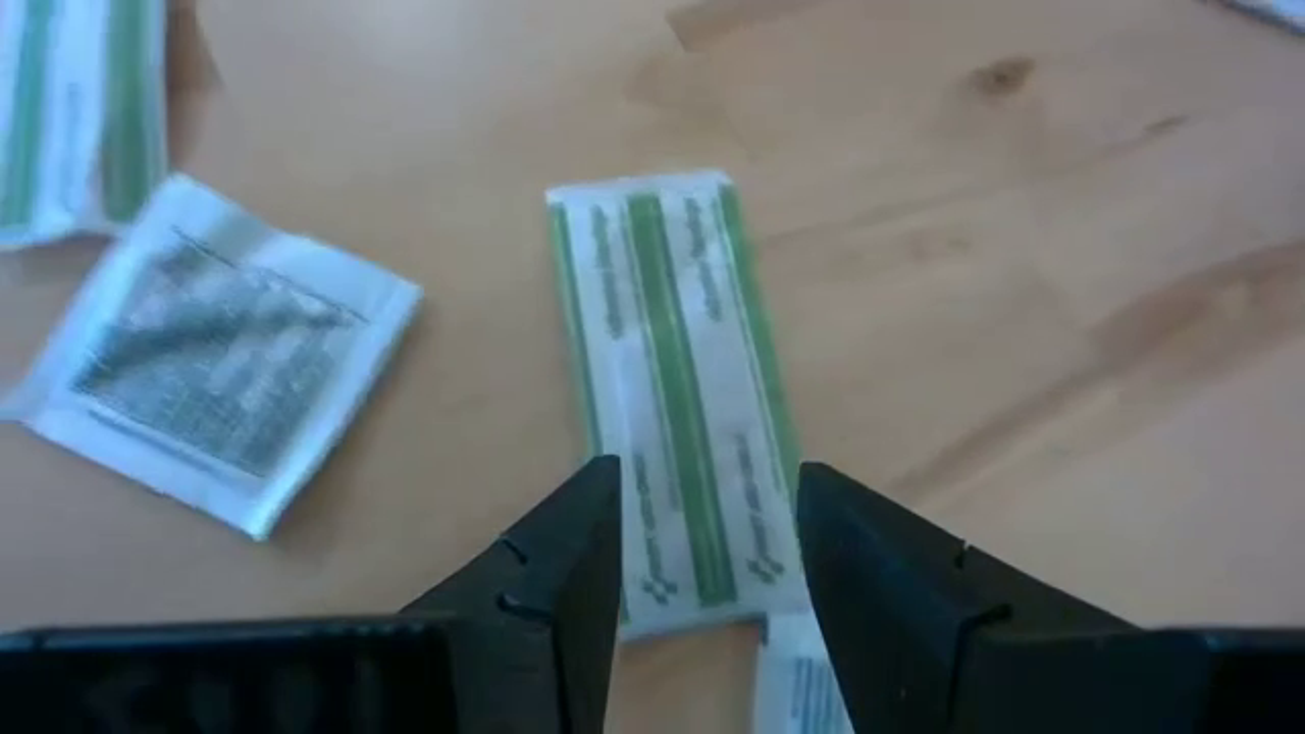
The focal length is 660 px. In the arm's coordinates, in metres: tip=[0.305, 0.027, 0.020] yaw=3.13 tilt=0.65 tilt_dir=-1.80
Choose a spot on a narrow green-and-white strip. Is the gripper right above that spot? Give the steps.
Narrow green-and-white strip: at (673, 388)
Spot straight below the gripper: (697, 497)
Offset right in the image ≈ -0.004 m
Offset up in the image ≈ 0.021 m
Image right, in the arm's axes = (cos(yaw), sin(yaw)) = (cos(3.13), sin(3.13)) = (-1.000, 0.012)
Image up, in the arm's axes = (-sin(yaw), cos(yaw)) = (-0.012, -1.000)
Move = offset right × image right + offset up × image up = -0.004 × (-1.000, 0.012) + 0.021 × (-0.012, -1.000) = (0.004, -0.021) m
Goal = tip + move = (0.305, 0.027) + (0.004, -0.021) = (0.309, 0.006) m
Distance to move = √(0.004² + (-0.021)²) = 0.021 m
Lined up (within 0.02 m)? 0.021 ≥ 0.02, so no
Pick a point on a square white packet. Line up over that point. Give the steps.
Square white packet: at (215, 357)
Spot straight below the gripper: (697, 497)
Offset right in the image ≈ -0.091 m
Offset up in the image ≈ 0.025 m
Image right, in the arm's axes = (cos(yaw), sin(yaw)) = (cos(3.13), sin(3.13)) = (-1.000, 0.012)
Image up, in the arm's axes = (-sin(yaw), cos(yaw)) = (-0.012, -1.000)
Move = offset right × image right + offset up × image up = -0.091 × (-1.000, 0.012) + 0.025 × (-0.012, -1.000) = (0.091, -0.026) m
Goal = tip + move = (0.305, 0.027) + (0.091, -0.026) = (0.396, 0.001) m
Distance to move = √(0.091² + (-0.026)²) = 0.095 m
Lined up before the move (within 0.02 m)? 0.095 ≥ 0.02, so no
